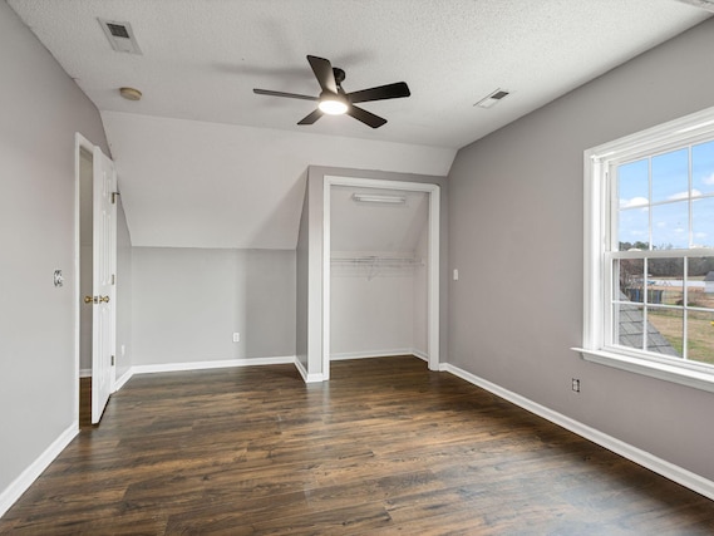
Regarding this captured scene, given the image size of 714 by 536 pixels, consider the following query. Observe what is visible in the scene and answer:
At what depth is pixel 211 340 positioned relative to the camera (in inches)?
177

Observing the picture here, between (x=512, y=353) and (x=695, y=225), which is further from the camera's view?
(x=512, y=353)

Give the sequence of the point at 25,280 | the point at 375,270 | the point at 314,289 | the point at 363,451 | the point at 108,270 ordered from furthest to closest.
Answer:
1. the point at 375,270
2. the point at 314,289
3. the point at 108,270
4. the point at 363,451
5. the point at 25,280

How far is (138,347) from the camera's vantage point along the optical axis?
426 centimetres

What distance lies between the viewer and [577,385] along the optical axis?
2.78 m

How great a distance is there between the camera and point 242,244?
456 centimetres

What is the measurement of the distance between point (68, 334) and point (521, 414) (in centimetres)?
352

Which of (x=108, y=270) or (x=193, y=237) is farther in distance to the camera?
(x=193, y=237)

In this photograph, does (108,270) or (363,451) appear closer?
(363,451)

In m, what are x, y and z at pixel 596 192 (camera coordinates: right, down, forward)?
(1.73, -0.54, 2.68)

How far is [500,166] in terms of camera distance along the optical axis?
3.61 meters

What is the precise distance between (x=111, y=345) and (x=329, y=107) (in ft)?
9.51

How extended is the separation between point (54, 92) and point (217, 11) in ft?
4.30

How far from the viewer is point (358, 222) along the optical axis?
476cm

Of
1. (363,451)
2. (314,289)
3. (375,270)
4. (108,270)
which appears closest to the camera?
(363,451)

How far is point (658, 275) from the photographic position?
7.95 feet

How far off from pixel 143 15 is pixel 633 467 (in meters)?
3.88

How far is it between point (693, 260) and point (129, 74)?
152 inches

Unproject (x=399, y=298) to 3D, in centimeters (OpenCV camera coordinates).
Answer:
(61, 43, 530)

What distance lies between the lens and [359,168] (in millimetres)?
4149

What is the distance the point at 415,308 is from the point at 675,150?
3433 millimetres

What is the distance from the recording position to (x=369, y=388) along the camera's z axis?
3799 mm

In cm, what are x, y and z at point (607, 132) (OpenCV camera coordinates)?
(174, -94, 258)
